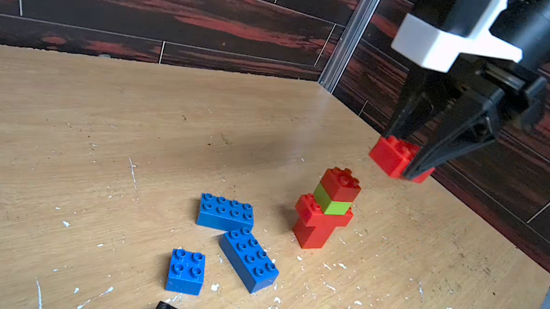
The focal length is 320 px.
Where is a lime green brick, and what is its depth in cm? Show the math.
Location: (332, 208)
Endpoints: (314, 192), (345, 213)
Size in pixels = sqrt((345 - 314)**2 + (213 - 192)**2) = 37 px
Actual size ~ 4.2 cm
Depth = focal length * actual size / size in pixels = 320 * 4.2 / 37 = 36.3 cm
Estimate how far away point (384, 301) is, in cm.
38.7
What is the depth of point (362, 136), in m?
0.748
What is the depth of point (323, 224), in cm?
37.3
